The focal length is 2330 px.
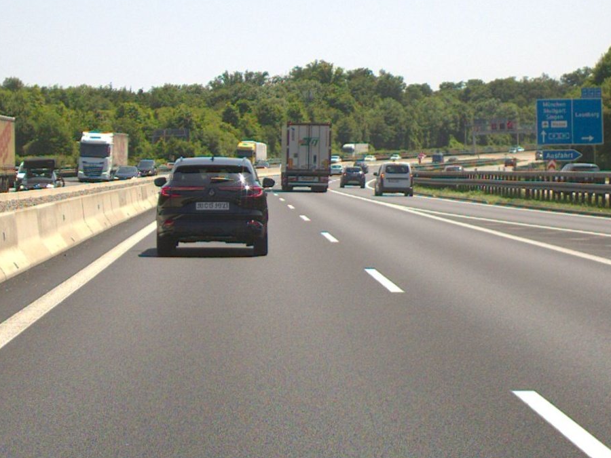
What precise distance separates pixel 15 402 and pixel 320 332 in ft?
20.0

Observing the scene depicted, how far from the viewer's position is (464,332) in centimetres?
2024

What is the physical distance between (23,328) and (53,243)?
14.1 m

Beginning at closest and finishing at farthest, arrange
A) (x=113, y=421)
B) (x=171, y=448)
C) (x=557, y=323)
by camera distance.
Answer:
(x=171, y=448) < (x=113, y=421) < (x=557, y=323)

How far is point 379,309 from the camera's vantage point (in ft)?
76.7

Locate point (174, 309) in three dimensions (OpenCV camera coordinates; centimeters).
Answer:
(-131, 80, 2316)

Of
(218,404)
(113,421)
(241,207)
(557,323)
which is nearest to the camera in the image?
(113,421)

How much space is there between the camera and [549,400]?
48.1 ft

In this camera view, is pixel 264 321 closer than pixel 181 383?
No

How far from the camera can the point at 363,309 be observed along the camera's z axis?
76.7 ft

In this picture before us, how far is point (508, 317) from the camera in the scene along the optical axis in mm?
22220

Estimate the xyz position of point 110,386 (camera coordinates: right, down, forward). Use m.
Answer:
(-1.29, 1.04, 15.40)

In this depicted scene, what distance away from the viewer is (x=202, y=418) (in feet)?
44.0

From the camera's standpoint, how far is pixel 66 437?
40.9ft

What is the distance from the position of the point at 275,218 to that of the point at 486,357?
1831 centimetres

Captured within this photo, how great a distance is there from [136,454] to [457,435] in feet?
6.52

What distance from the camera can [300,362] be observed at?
17.1 m

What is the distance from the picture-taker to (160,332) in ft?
65.3

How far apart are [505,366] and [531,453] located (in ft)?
16.1

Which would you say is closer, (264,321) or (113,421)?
(113,421)

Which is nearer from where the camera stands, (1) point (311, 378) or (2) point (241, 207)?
(1) point (311, 378)

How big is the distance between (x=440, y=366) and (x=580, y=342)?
2.64 metres

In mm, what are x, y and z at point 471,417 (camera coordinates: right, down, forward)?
(972, 1098, 13686)
